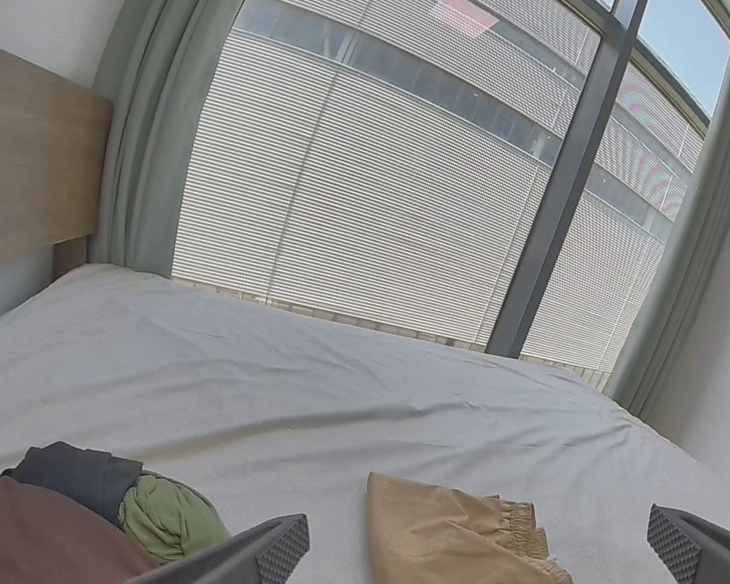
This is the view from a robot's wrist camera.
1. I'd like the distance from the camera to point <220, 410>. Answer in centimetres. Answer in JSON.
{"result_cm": 58.2}
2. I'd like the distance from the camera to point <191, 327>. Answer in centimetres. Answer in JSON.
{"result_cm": 86.6}
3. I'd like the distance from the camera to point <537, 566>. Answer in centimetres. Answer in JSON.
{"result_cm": 31.4}
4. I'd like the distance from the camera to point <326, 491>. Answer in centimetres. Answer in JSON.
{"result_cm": 46.7}
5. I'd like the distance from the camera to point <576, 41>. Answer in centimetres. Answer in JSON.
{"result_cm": 131.9}
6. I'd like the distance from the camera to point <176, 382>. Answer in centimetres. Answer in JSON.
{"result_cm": 62.8}
